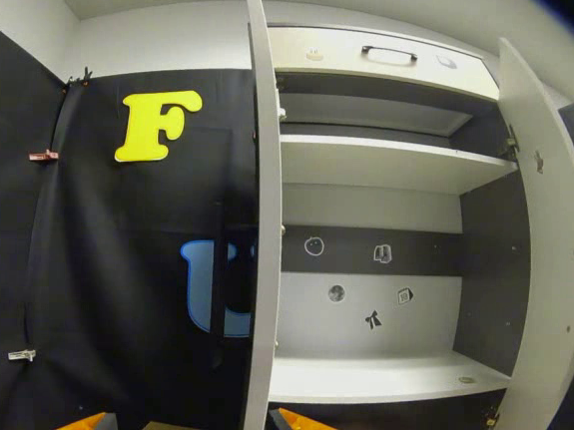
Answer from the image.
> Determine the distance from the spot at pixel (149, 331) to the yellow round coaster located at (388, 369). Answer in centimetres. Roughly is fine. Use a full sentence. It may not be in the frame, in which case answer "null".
null
> What is the depth value of the white cabinet located at (383, 163)? Answer in centimetres. Roughly is fine. Use a full sentence. It may not be in the frame, in which case answer "null".
Looking through the camera, the white cabinet located at (383, 163) is about 63 centimetres away.
> Is the separation between the spot at pixel (287, 281) and the camera under 100 centimetres?
yep
